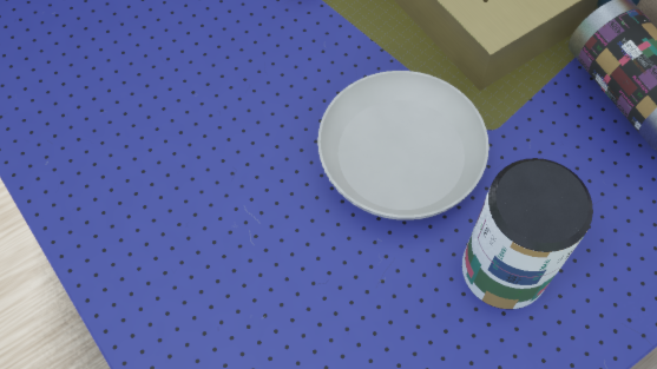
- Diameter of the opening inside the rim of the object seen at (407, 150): 13.4 cm
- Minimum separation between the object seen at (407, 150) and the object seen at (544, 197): 2.6 cm
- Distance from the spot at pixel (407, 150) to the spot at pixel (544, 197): 17.3 cm
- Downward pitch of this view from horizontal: 63°
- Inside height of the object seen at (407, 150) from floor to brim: 2.1 cm
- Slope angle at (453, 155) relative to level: 0°
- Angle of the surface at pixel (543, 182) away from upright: 90°
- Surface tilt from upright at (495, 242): 0°
